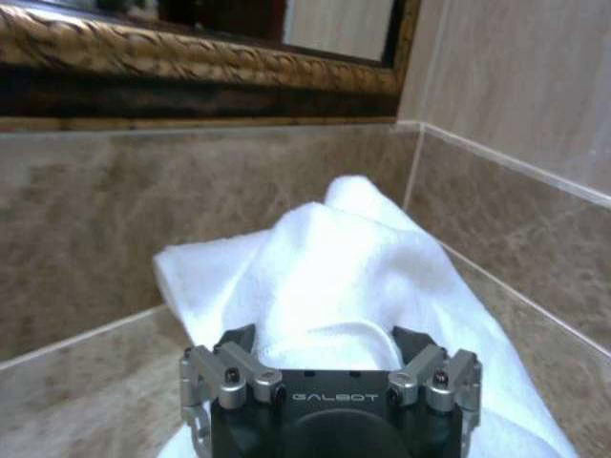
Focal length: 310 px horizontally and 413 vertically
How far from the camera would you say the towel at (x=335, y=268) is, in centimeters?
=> 20.5 centimeters from the camera.
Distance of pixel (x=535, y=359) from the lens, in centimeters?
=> 31.3 centimeters.
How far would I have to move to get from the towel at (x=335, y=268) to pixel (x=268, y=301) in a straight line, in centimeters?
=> About 4.7 centimeters, straight-line.
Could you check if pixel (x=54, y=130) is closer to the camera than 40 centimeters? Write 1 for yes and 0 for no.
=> 1
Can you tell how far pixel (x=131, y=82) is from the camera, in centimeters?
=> About 19.6 centimeters.
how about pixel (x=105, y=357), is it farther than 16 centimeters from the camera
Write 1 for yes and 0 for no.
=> 1
